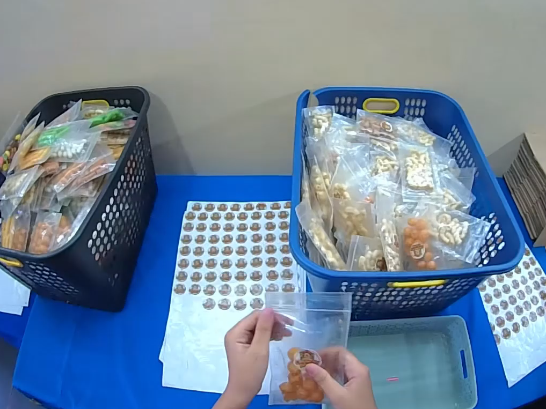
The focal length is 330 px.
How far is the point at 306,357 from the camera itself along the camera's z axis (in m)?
0.367

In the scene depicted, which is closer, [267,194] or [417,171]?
[417,171]

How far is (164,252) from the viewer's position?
2.829 feet

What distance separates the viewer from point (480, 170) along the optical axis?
0.647 m

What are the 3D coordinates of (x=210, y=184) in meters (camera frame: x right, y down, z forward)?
(-0.207, -0.063, 1.073)

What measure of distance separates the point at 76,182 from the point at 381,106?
0.810 metres

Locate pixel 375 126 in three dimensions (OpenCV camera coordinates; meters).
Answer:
(0.252, -0.190, 0.765)

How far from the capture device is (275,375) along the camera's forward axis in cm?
37.8

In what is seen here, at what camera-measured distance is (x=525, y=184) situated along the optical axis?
2.977 ft

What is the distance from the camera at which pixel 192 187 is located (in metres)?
1.064

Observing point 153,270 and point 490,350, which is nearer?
point 490,350

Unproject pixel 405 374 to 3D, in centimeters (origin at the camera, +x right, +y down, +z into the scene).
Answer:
(28.2, 38.8, 62.1)

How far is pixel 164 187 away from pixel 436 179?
824mm

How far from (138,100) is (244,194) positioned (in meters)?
0.435

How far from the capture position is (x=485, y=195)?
0.625 metres

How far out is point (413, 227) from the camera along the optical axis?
0.624 meters

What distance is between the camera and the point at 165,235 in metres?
0.903

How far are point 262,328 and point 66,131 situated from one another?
0.698m

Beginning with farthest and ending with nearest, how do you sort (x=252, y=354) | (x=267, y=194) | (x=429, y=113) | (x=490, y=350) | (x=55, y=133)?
(x=267, y=194) → (x=429, y=113) → (x=55, y=133) → (x=490, y=350) → (x=252, y=354)

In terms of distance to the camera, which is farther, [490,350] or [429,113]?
[429,113]

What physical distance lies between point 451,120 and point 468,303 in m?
0.492

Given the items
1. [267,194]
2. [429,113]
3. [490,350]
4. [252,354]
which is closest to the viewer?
[252,354]

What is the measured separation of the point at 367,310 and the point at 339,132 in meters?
0.433
